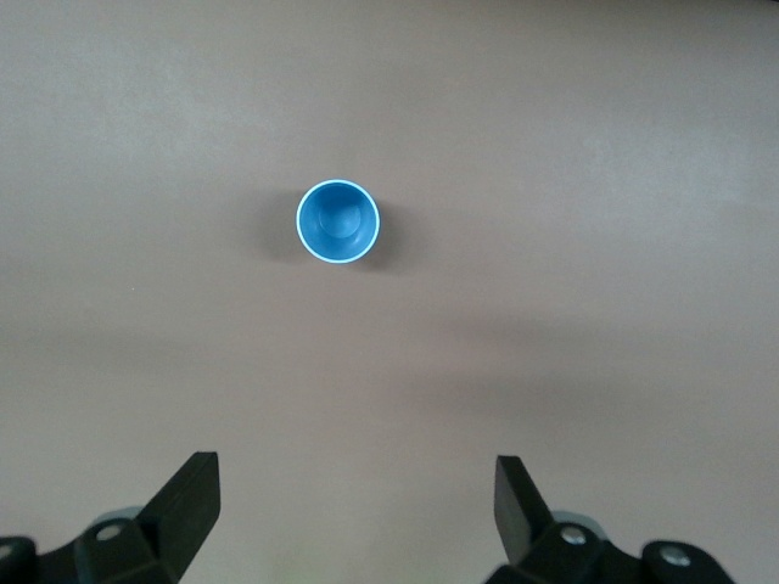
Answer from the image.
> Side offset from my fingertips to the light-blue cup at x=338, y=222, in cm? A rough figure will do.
5 centimetres to the left
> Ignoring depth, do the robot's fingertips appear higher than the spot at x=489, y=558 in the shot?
yes
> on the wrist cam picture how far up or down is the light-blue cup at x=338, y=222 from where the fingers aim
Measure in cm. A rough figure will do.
10 centimetres up
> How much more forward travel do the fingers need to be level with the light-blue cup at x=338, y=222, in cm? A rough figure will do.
40 centimetres
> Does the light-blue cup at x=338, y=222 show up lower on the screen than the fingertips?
no
